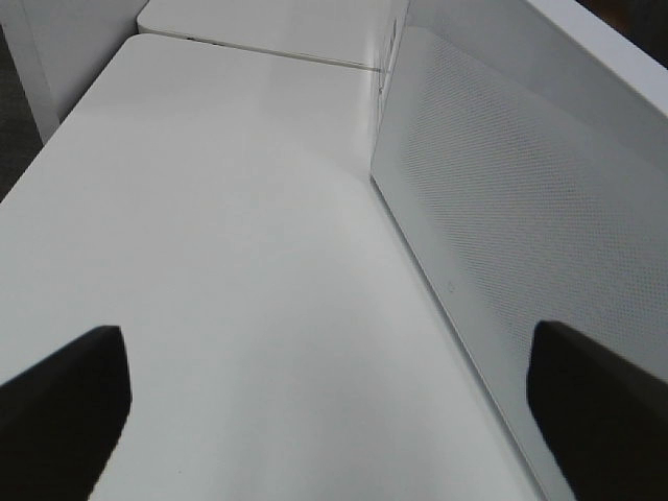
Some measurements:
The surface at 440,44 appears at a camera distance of 0.375 metres.
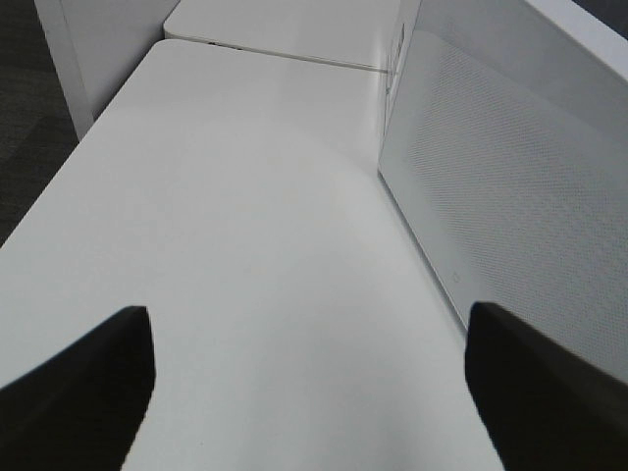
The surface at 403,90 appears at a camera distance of 0.464 metres.
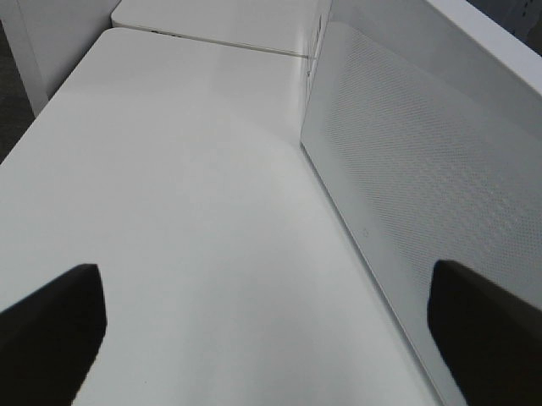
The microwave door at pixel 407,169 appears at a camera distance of 0.333 metres.
